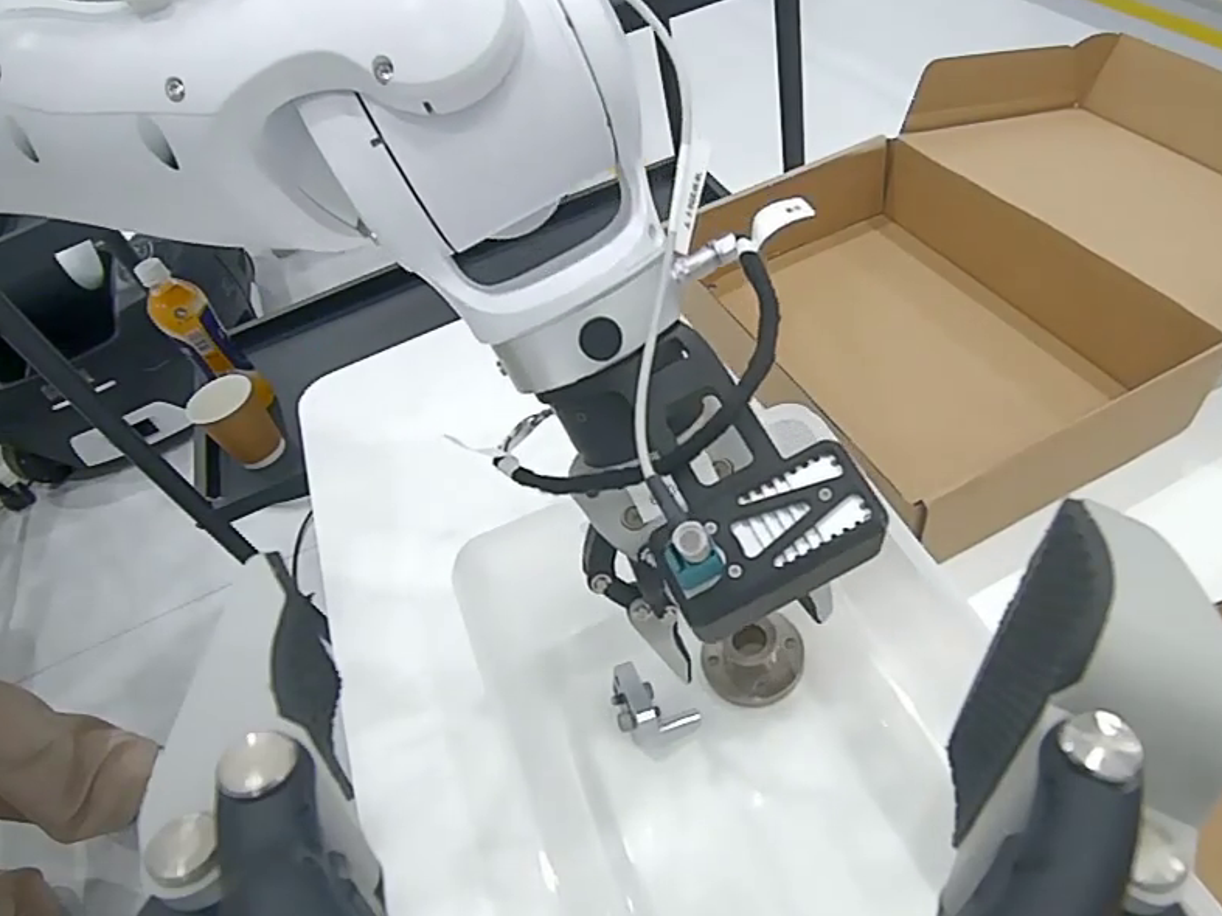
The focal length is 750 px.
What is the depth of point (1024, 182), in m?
0.523
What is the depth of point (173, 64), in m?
0.202
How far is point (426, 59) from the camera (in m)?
0.209
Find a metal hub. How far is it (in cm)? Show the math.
Pixel: (755, 668)
Edge pixels: (711, 687), (802, 643)
Apparent size = √((802 − 711)² + (687 − 643)²) = 101 px
Physical size ≈ 5.2 cm
Depth = focal length × physical size ÷ apparent size = 750 × 5.2 ÷ 101 = 38.6 cm
